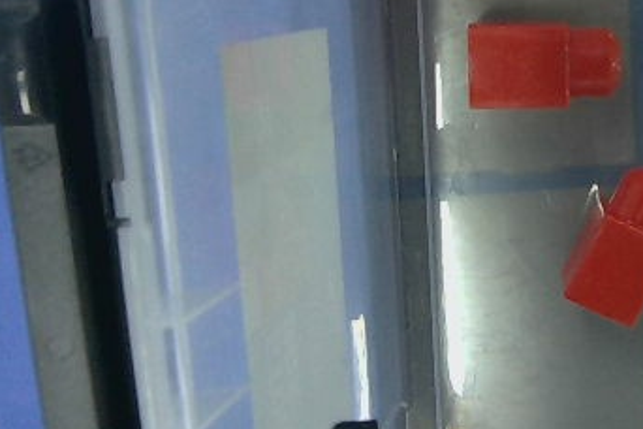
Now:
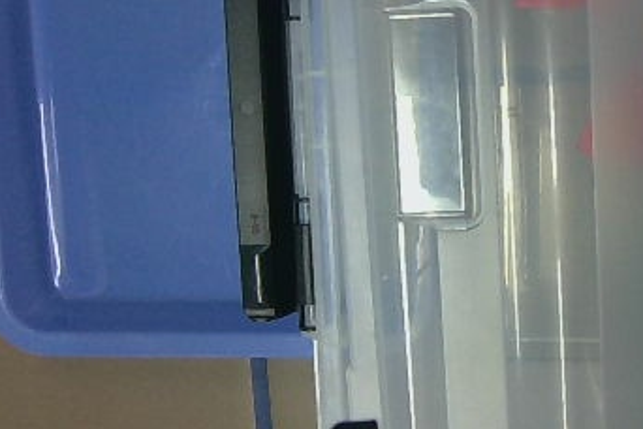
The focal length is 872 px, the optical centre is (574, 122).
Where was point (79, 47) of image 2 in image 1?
out of view
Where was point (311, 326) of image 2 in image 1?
out of view
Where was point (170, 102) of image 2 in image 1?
out of view
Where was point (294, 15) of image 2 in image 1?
[122, 217]
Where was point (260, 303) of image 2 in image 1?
out of view
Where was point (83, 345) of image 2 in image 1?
out of view
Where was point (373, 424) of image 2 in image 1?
on the gripper
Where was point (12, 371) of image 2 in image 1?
out of view
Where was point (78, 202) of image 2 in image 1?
out of view
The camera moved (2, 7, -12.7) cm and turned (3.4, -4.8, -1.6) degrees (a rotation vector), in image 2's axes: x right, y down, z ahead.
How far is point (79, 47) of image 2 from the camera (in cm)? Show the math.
In image 1: out of view, so can't triangulate
Depth: about 50.0 cm
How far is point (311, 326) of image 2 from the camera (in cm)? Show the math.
In image 1: out of view, so can't triangulate
Depth: about 33.4 cm
